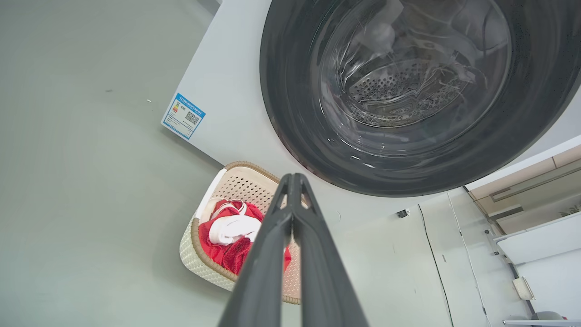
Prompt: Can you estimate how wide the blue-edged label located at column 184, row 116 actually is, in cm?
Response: 7.2 cm

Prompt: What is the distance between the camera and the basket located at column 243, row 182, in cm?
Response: 52.7 cm

